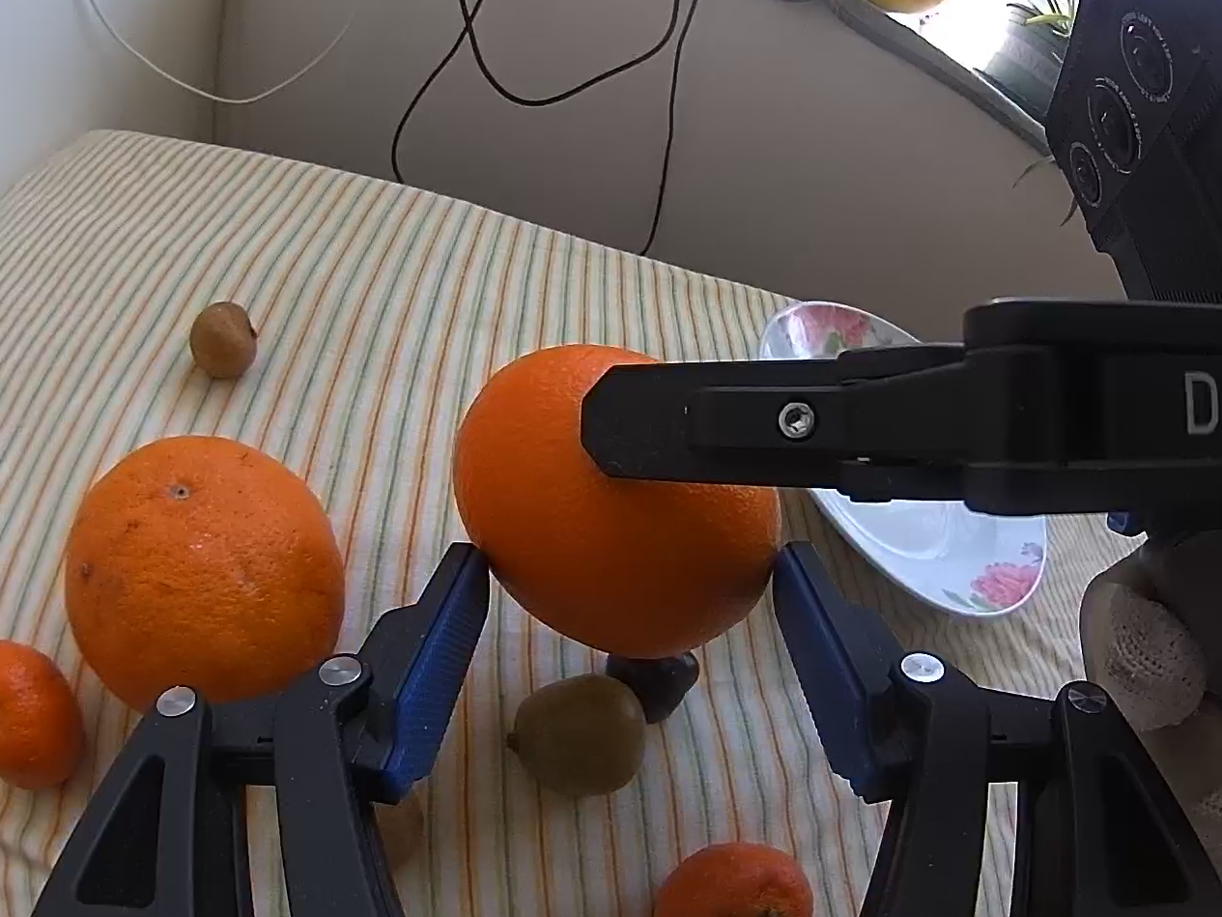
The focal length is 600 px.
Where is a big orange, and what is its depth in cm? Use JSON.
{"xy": [645, 569], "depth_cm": 10.2}
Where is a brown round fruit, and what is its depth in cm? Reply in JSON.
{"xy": [576, 735], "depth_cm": 12.0}
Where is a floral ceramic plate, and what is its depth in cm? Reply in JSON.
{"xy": [962, 560], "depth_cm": 23.2}
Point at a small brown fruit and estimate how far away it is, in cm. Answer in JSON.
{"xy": [221, 338], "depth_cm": 16.3}
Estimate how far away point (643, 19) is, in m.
0.378
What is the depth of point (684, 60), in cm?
40.6
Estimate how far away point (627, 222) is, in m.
0.512
